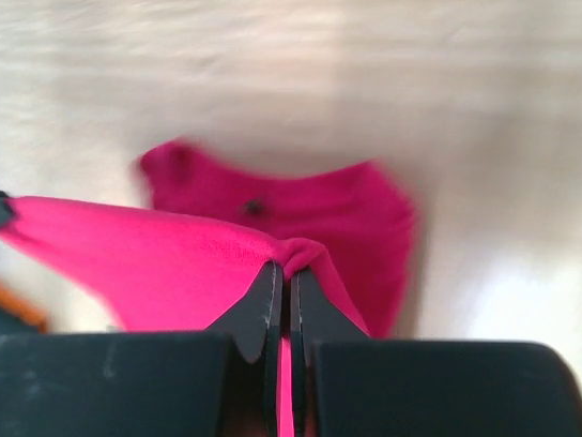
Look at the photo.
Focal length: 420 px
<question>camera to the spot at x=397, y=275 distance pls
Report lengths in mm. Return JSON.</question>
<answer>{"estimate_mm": 215}</answer>
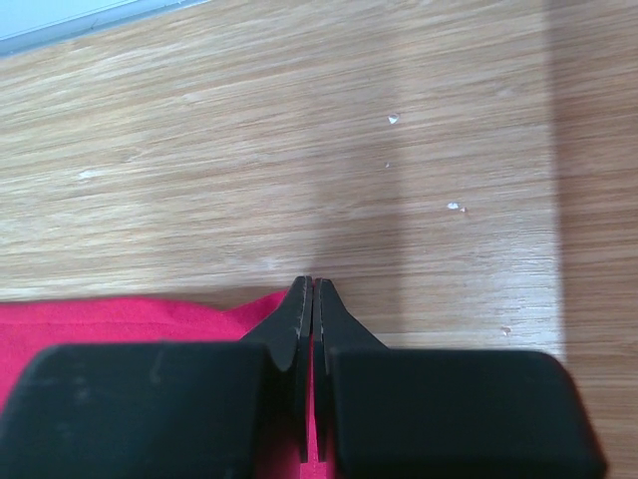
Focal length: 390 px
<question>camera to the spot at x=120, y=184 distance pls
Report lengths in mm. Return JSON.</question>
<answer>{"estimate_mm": 172}</answer>
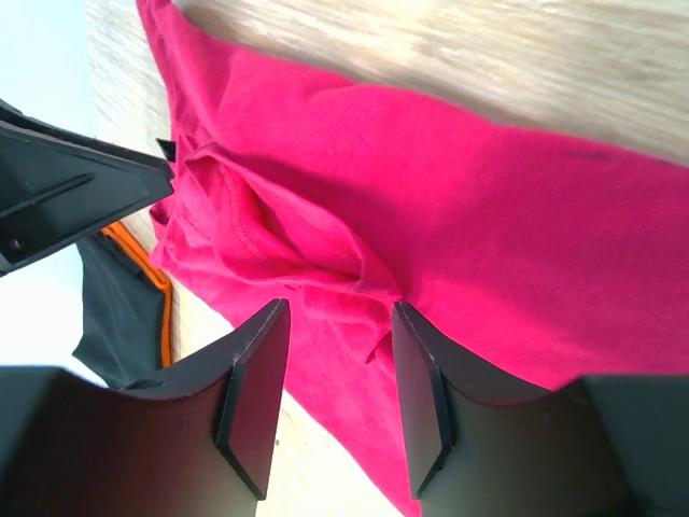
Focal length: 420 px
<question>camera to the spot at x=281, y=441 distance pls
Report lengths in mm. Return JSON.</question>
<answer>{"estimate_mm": 314}</answer>
